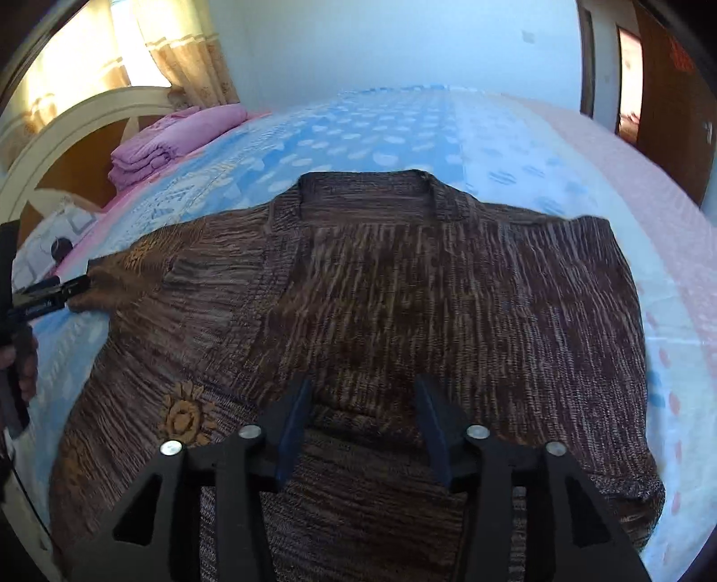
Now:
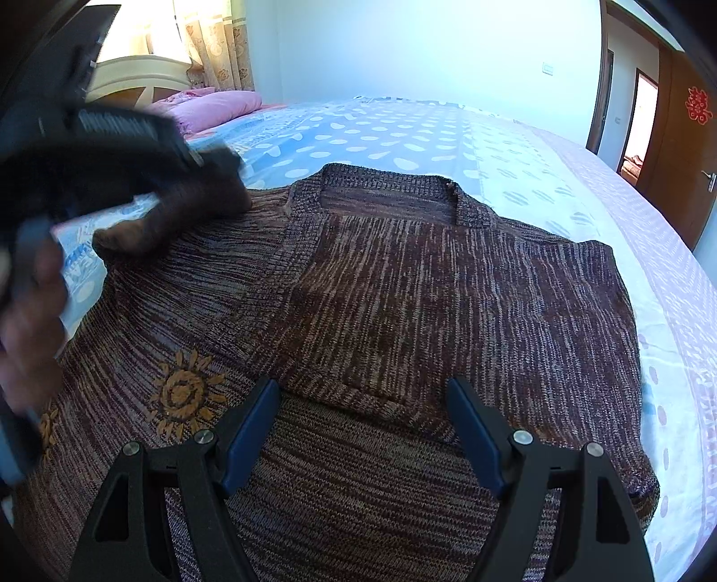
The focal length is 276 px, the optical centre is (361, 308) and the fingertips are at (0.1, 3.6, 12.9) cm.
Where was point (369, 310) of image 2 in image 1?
[340, 325]
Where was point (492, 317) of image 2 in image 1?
[468, 319]
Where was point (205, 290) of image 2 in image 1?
[197, 321]
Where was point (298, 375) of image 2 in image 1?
[275, 397]
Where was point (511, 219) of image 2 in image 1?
[496, 203]
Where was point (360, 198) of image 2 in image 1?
[338, 205]
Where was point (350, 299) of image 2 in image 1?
[322, 316]
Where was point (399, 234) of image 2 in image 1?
[373, 241]
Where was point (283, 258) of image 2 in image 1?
[262, 282]
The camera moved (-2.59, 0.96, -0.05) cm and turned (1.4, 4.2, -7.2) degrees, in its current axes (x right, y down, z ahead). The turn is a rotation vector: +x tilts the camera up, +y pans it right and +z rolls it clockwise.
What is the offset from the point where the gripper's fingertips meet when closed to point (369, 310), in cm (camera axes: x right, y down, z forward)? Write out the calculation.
Match in image 1: (340, 325)
Lens distortion: small
With the camera's turn undone = (340, 325) rotated by (-1.4, -4.2, 7.2) degrees = (317, 328)
Parallax in x = 317 - 369 = -52 px
Pixels from centre = 317 - 361 = -44 px
Depth = (focal length · move right - pixels from centre · move ahead) / parallax = (276 · (-2.59) - (-44) · (-0.05)) / (-52) = (-714.84 - 2.2) / (-52) = -717.04 / (-52) = 13.8 cm
Right of the camera = (x - centre x) · depth / focal length = (369 - 361) · 13.8 / 276 = 0.4 cm
Down from the camera = (y - centre y) · depth / focal length = (310 - 308) · 13.8 / 276 = 0.1 cm
From the fingertips = (right, down, depth) - fingertips = (0.4, 0.1, 13.8) - (0.1, 3.6, 12.9) = (0.3, -3.5, 0.9) cm
Would closing now pinch that exact spot? no
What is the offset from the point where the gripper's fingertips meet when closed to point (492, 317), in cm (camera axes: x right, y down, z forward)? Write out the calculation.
Match in image 1: (468, 319)
Lens distortion: too large to triangulate
Depth ≈ 13.3 cm
Right of the camera ≈ 6.9 cm
Down from the camera ≈ 0.5 cm
From the fingertips = (right, down, depth) - fingertips = (6.9, 0.5, 13.3) - (0.1, 3.6, 12.9) = (6.8, -3.1, 0.4) cm
Would closing now pinch that exact spot? no
